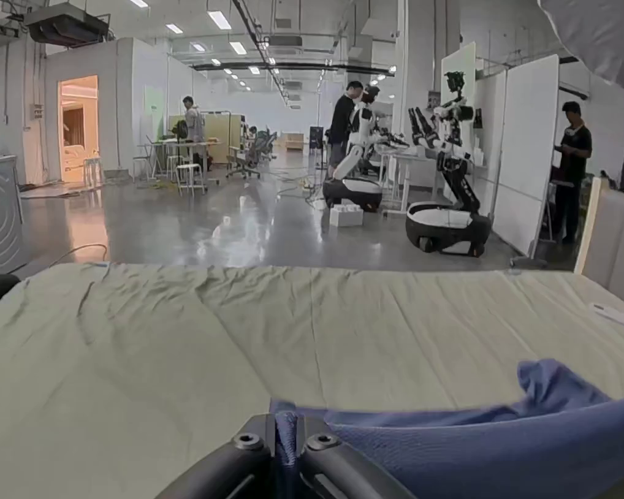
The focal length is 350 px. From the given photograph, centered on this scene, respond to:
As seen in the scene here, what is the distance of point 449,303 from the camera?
0.882 meters

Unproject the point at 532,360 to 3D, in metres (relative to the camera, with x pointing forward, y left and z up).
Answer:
(0.635, -0.479, -0.230)

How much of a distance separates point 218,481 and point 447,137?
9.811 ft

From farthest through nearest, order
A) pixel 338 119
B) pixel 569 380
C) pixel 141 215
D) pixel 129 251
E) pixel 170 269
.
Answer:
pixel 338 119 > pixel 141 215 > pixel 129 251 > pixel 170 269 > pixel 569 380

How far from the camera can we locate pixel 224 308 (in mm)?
798

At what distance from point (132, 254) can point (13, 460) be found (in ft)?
8.542

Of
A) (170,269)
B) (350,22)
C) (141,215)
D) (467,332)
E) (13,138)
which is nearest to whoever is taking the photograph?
(467,332)

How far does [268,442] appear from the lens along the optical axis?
8.7cm

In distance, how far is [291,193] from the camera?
5127mm

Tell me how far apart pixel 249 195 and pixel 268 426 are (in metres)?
5.028

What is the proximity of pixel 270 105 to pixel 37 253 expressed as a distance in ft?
18.879

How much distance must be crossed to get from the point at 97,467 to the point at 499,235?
371.8 centimetres

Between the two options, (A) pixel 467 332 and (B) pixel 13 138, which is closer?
(A) pixel 467 332

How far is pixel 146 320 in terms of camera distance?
0.713 m

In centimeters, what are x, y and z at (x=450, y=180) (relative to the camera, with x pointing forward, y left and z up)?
(280.0, -117.5, 58.9)

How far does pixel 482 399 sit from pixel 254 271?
0.712 metres

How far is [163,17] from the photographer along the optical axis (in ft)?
20.103

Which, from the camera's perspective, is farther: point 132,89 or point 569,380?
point 132,89

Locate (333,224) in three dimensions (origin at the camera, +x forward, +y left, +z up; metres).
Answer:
(3.553, -0.217, 0.254)

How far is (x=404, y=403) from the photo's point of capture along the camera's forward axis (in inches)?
20.53

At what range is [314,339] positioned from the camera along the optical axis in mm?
695

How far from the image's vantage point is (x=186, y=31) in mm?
6555

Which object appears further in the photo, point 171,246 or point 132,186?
point 132,186
